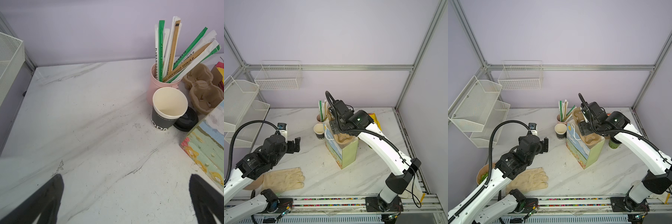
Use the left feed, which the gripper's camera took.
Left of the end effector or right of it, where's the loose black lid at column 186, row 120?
Right
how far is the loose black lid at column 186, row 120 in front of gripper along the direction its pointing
27.5 cm
